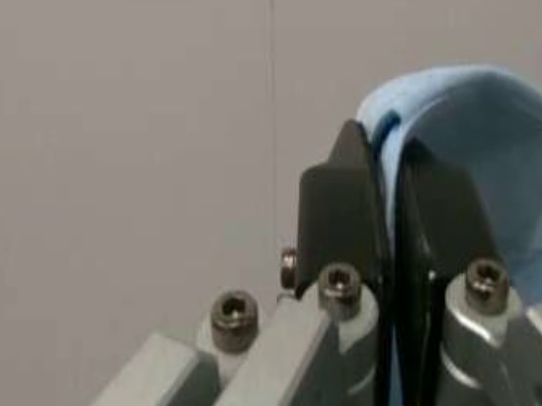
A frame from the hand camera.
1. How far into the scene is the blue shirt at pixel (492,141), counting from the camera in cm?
Approximately 15.4 cm.
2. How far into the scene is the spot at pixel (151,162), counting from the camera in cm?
Approximately 48.7 cm.
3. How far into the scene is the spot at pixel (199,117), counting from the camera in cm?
Approximately 48.0 cm.
